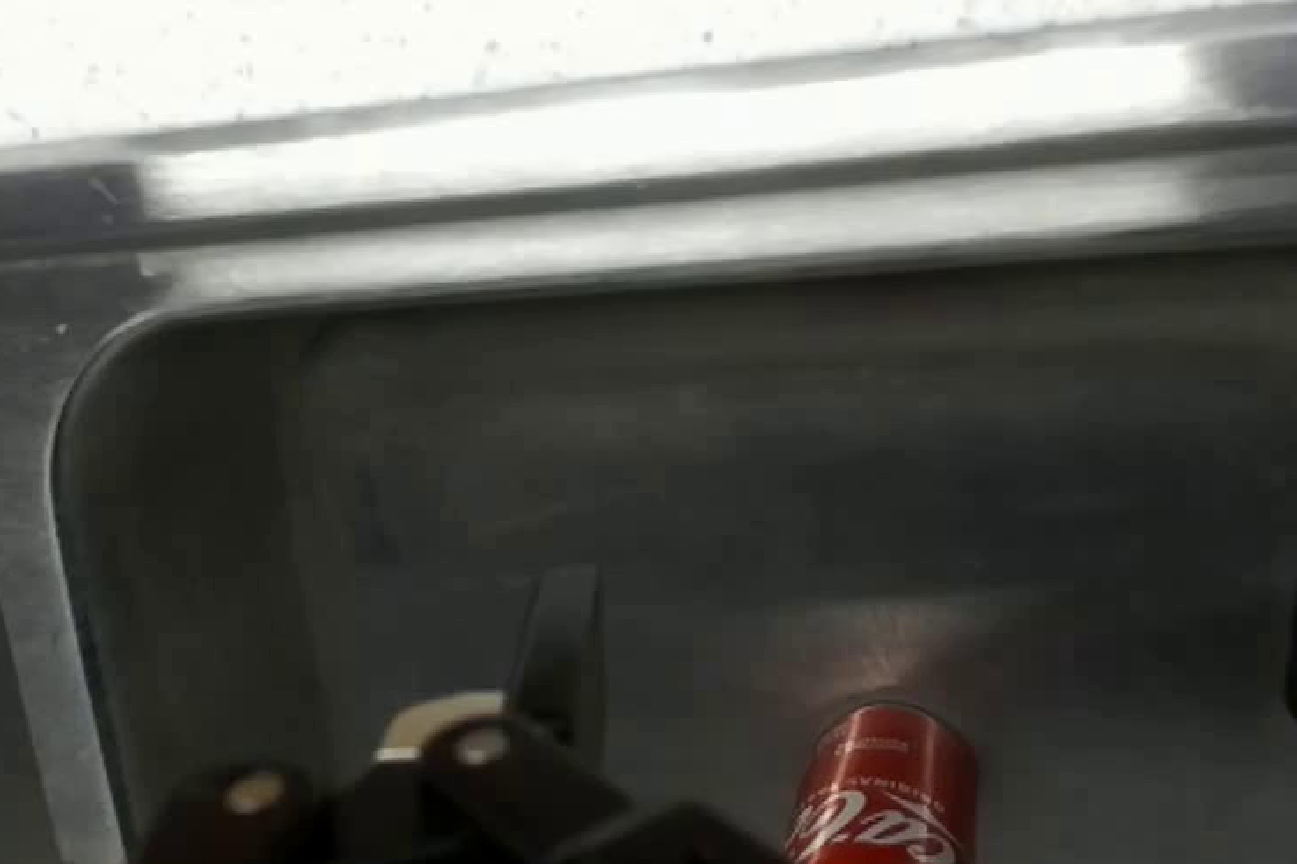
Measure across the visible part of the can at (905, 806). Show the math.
Real span: about 5.2 cm
Edges: (805, 778), (974, 826)
Span in pixels = sqrt((974 - 805)^2 + (826 - 778)^2) = 176 px
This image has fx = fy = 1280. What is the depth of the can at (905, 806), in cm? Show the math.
Distance from the camera = focal length * real span / span in pixels = 1280 * 5.2 / 176 = 37.8 cm
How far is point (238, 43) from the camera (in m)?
0.280
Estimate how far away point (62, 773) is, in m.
0.347
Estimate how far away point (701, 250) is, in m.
0.272
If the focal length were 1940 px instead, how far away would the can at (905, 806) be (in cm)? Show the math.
Distance from the camera = focal length * real span / span in pixels = 1940 * 5.2 / 176 = 57.3 cm
